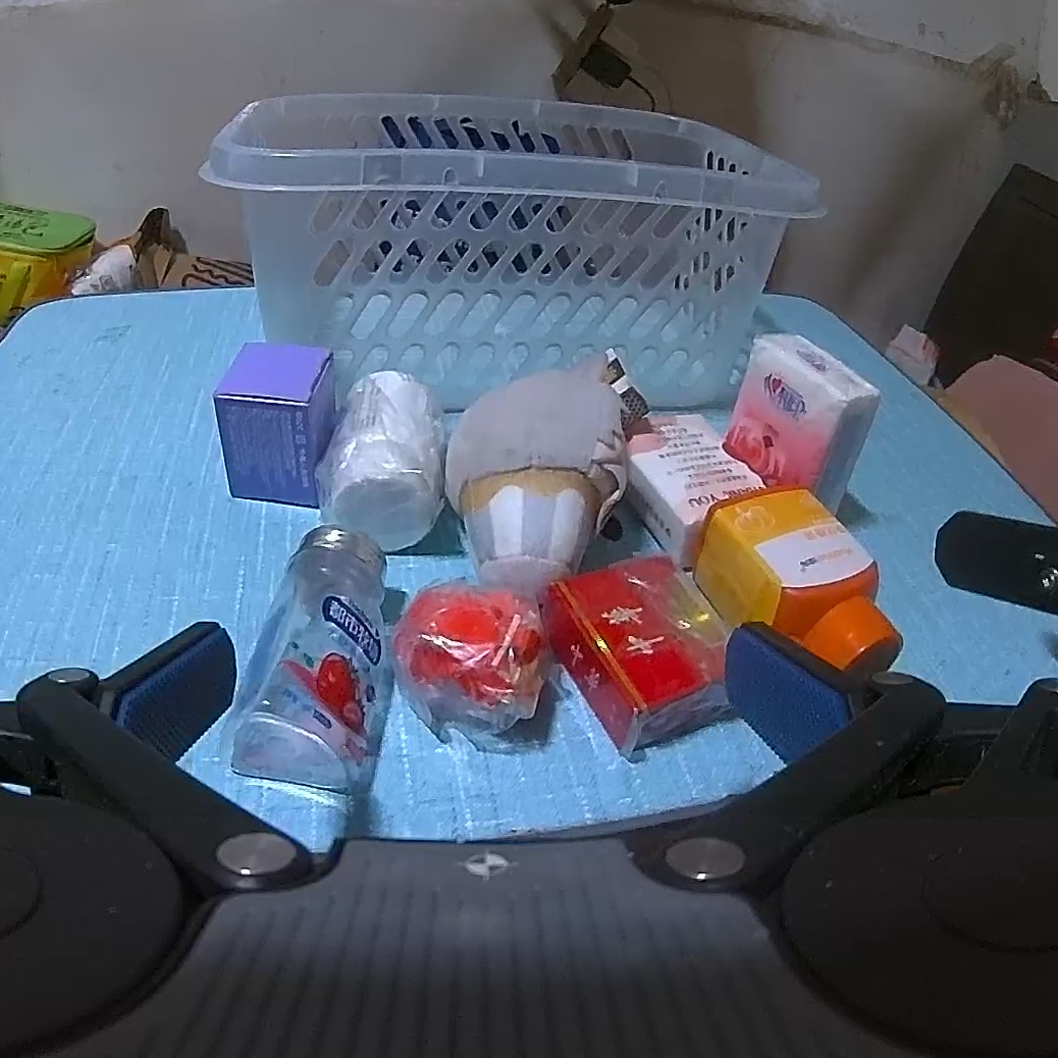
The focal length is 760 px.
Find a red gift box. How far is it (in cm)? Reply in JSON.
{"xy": [634, 632], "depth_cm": 21.1}
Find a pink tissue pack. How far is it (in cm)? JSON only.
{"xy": [804, 411], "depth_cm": 27.4}
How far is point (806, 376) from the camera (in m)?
0.272
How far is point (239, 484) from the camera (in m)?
0.291
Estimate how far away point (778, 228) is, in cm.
32.7
